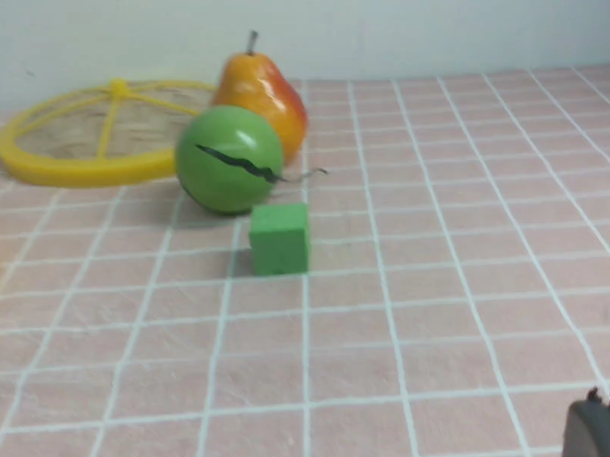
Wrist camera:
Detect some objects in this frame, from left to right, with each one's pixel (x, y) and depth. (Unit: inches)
1. green round fruit: [229, 160]; 17.7 in
2. orange pear: [251, 80]; 20.5 in
3. green cube: [279, 234]; 16.0 in

